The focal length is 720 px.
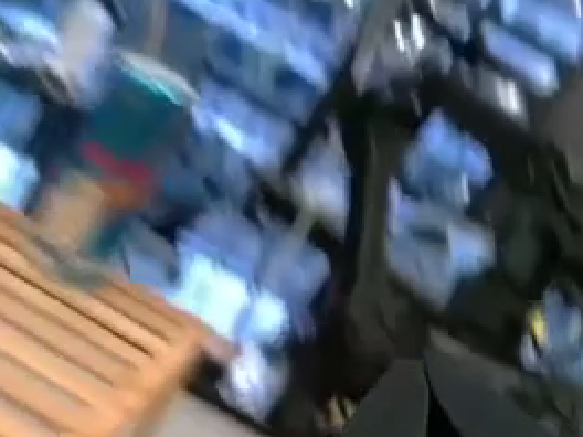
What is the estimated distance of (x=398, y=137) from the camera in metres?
0.743

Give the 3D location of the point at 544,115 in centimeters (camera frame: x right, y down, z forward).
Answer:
(36.6, -14.8, 101.7)

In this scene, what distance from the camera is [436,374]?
96 mm

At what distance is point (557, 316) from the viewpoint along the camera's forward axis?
0.537 metres

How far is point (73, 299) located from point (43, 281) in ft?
0.067

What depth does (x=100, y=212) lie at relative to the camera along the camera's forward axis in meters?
0.423

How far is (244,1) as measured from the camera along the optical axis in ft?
10.887

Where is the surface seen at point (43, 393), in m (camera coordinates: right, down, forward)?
(-0.111, 0.079, 0.326)

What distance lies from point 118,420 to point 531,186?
1.291ft

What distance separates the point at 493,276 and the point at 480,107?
6.81 inches

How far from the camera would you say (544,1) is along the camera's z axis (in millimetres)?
3251

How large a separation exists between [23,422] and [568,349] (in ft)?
1.312

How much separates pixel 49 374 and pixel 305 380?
0.414m

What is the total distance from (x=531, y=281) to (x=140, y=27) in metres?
3.143

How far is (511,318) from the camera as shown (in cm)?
52.7

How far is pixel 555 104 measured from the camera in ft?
3.315

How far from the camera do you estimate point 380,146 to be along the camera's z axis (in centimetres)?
74.1

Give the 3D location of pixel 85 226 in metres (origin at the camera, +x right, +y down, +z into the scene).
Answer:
(-0.118, 0.005, 0.424)
